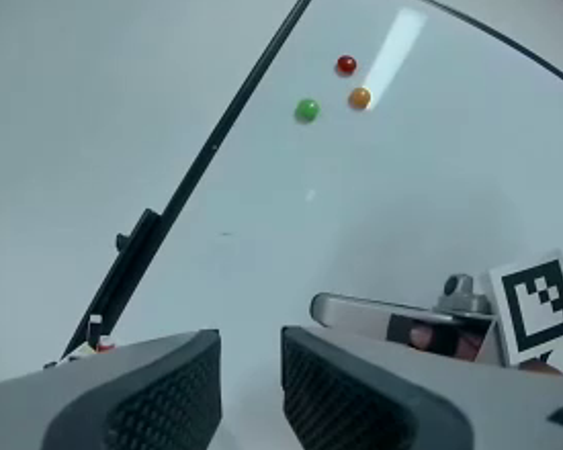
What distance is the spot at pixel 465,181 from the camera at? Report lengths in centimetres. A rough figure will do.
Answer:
The spot at pixel 465,181 sits about 41 centimetres away.
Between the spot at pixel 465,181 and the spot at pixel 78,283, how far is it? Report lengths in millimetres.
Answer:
Best guess: 548 millimetres.
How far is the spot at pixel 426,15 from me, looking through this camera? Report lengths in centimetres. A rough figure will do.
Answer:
46 centimetres or so.
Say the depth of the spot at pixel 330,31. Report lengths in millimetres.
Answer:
Somewhere near 443 millimetres.
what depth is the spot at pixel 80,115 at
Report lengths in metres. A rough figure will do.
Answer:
The camera is 0.40 metres from the spot at pixel 80,115.
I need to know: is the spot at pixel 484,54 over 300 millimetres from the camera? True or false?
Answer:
True.
